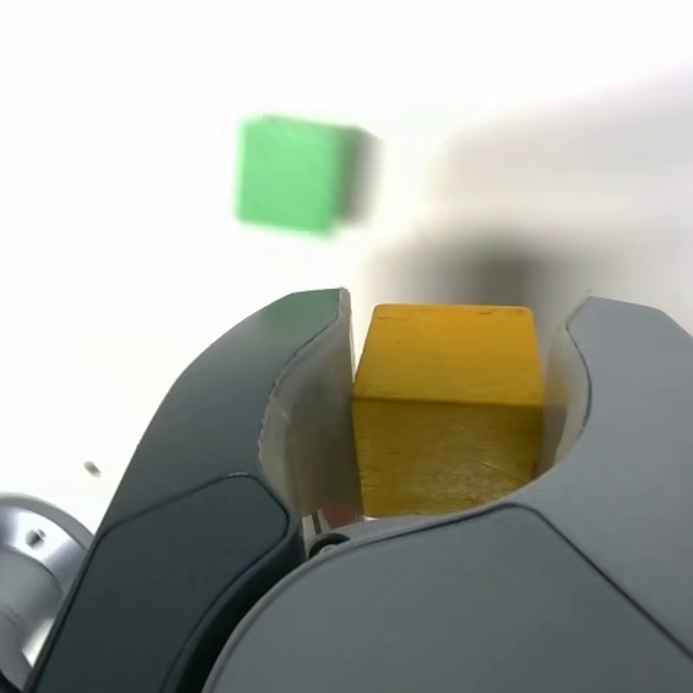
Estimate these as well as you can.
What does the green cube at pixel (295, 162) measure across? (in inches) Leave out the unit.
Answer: 1.6
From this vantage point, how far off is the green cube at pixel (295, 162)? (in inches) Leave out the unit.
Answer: 8.2
